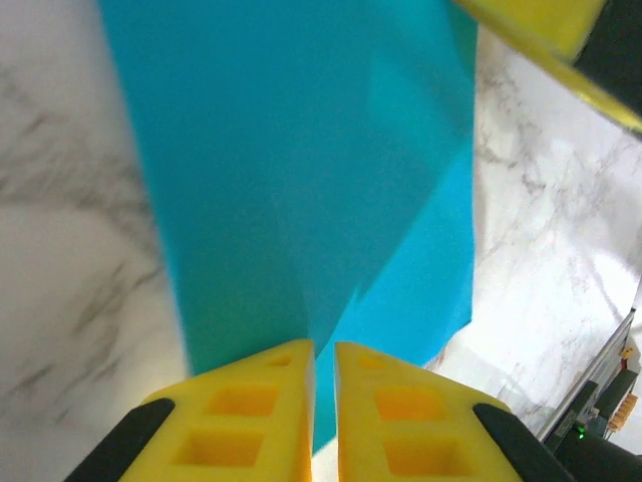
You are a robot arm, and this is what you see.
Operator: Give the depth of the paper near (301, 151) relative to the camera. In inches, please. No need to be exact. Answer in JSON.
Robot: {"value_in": 3}
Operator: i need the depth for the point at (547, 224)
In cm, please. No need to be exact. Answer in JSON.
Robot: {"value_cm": 19}
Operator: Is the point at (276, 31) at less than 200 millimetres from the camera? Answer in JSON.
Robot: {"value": true}
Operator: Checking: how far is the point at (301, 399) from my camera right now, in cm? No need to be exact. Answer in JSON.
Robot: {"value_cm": 7}
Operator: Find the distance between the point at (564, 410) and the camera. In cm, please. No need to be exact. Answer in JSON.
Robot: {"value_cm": 38}
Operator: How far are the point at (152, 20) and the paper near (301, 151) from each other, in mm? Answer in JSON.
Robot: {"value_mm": 33}
